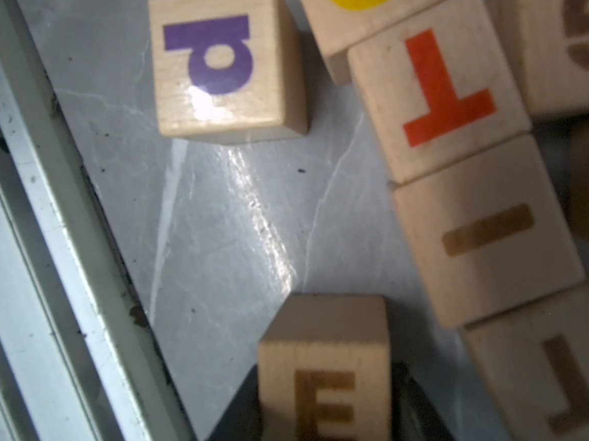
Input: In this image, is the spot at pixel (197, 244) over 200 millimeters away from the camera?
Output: no
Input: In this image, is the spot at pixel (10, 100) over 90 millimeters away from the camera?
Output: yes
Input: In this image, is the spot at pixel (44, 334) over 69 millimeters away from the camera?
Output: yes
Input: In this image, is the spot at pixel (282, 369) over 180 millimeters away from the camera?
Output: no
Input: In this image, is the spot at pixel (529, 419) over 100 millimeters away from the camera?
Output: no
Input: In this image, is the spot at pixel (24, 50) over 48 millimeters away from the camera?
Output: yes
